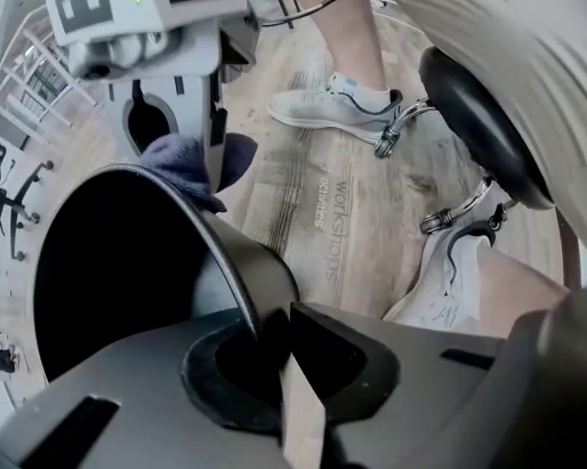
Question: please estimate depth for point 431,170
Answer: 32.4 centimetres

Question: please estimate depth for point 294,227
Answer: 31.2 centimetres

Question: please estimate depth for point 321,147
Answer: 34.6 centimetres

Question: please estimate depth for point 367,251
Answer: 29.7 centimetres

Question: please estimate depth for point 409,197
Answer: 31.3 centimetres

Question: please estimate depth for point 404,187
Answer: 31.8 centimetres

